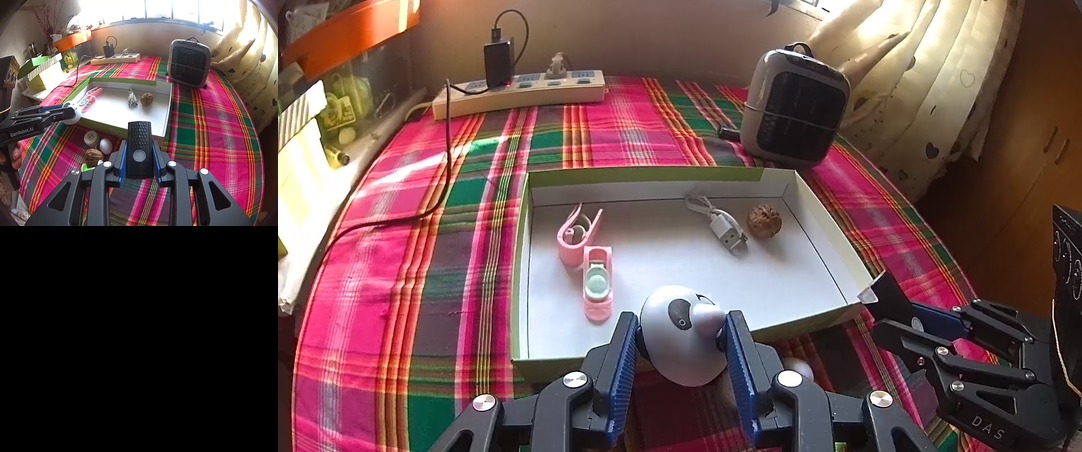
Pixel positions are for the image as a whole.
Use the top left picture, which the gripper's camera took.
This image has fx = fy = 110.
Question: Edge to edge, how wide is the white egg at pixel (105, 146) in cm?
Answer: 2.2 centimeters

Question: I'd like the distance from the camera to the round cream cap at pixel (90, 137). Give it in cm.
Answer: 16.9 centimeters

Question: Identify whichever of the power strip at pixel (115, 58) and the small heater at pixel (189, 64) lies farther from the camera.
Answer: the power strip

